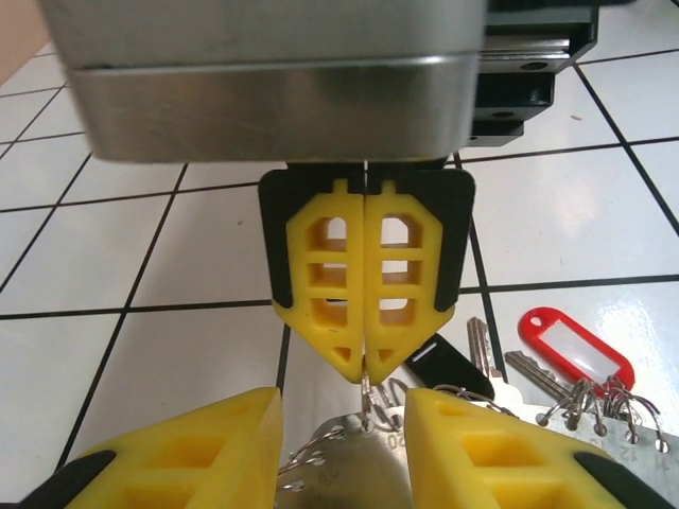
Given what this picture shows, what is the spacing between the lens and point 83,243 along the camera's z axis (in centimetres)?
28.7

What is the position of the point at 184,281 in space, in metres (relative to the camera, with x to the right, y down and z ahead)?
(-0.091, 0.015, 0.248)

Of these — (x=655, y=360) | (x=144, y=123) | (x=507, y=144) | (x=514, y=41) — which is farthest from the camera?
(x=507, y=144)

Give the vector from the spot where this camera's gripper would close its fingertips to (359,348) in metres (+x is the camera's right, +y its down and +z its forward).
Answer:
(0.005, -0.008, 0.029)

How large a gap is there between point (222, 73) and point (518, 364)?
0.598ft

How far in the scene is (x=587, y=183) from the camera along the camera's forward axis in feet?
0.79

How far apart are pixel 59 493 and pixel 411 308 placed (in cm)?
8.9

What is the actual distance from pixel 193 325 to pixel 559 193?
219 millimetres

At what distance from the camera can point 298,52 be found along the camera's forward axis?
0.04m

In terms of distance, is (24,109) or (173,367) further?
(24,109)

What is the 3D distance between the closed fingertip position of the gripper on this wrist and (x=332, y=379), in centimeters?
10.3

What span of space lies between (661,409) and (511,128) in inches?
4.98

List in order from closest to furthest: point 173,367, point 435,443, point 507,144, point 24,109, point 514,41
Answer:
point 435,443 → point 514,41 → point 173,367 → point 507,144 → point 24,109

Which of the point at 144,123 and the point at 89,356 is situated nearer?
the point at 144,123

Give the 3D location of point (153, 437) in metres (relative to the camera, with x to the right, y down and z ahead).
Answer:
(-0.031, 0.030, 0.069)

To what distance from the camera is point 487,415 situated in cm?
7.6

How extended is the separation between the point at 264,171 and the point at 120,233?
0.11 meters

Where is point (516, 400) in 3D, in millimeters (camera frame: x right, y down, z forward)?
(74, 59, 172)

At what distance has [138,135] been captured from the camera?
0.141ft

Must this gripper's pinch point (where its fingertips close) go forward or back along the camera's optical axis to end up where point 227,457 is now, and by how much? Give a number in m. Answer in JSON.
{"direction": "back", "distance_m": 0.030}

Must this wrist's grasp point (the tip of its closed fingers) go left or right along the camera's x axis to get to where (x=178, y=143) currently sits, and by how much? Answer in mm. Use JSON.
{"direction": "left", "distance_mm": 18}

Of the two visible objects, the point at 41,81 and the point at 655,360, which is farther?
the point at 41,81

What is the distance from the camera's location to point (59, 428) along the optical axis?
0.663 ft

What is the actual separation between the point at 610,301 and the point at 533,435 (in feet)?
0.51

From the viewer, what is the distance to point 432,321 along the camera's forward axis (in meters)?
0.12

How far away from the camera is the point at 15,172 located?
0.36 meters

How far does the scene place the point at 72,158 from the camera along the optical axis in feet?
1.18
